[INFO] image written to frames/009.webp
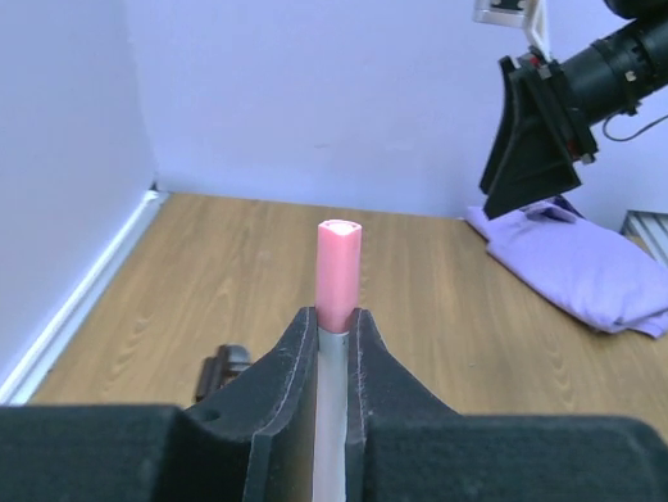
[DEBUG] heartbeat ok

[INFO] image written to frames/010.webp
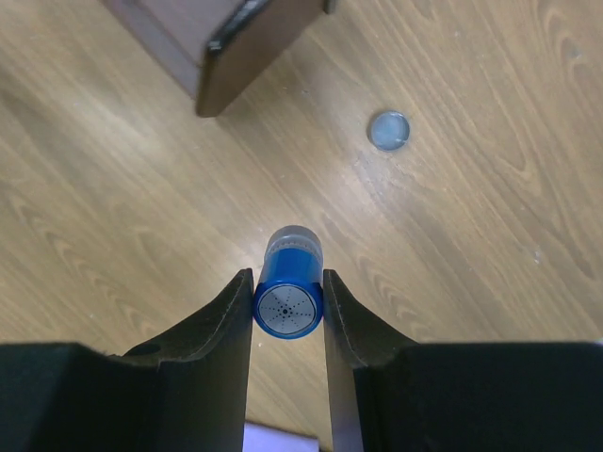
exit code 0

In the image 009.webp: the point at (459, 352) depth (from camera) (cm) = 53.7
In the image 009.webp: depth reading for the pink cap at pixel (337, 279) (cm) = 14.0
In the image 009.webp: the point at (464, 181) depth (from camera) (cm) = 76.3
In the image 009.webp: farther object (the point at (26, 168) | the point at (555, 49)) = point at (555, 49)
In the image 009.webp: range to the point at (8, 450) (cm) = 3.3
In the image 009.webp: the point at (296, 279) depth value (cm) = 62.3
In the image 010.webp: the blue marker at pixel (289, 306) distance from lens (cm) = 13.4
